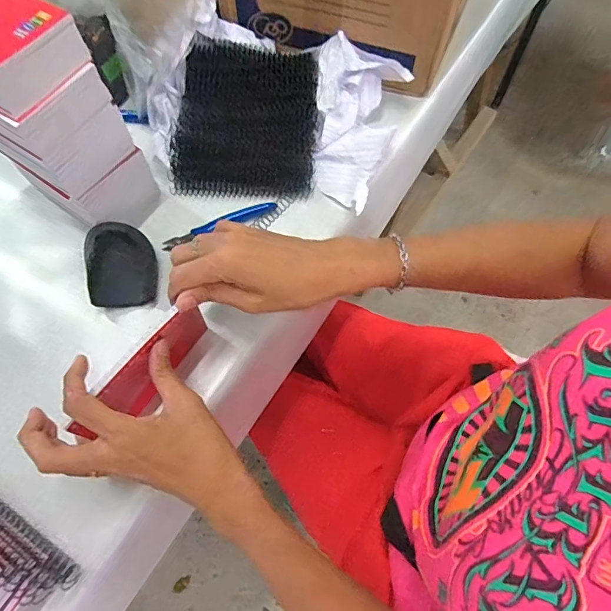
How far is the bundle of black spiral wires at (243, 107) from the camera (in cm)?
53.0
